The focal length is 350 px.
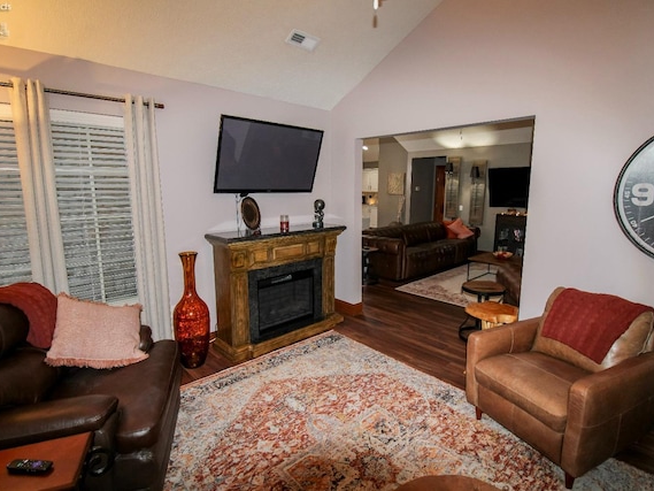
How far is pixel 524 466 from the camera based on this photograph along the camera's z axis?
1.98 metres

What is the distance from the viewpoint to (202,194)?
11.3ft

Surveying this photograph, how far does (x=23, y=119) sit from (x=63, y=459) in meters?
2.30

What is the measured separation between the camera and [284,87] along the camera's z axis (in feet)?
12.1

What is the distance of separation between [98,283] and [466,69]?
3.64 m

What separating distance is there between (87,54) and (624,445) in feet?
14.4

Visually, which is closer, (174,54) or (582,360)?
(582,360)

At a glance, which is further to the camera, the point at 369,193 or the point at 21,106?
the point at 369,193

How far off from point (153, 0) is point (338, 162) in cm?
240

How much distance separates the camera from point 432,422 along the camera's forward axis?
2352mm

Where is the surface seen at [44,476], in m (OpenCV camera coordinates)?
(-0.98, 0.80, 1.23)

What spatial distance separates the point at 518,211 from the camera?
24.7 feet

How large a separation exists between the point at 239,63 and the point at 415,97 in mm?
1693

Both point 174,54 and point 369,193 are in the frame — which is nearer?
point 174,54

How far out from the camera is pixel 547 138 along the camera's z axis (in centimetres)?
264

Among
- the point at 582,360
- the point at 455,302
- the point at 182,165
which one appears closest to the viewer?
the point at 582,360

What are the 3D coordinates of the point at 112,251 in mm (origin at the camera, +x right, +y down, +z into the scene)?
(-1830, 48, 3019)

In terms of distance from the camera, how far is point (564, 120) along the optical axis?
254 cm

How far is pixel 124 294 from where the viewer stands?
3124 millimetres

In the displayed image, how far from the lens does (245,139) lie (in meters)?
3.34

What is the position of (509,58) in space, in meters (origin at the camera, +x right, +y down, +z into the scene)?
(1.47, -1.51, 2.77)

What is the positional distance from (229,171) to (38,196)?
145cm

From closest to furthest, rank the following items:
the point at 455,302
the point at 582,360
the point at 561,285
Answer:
the point at 582,360 → the point at 561,285 → the point at 455,302
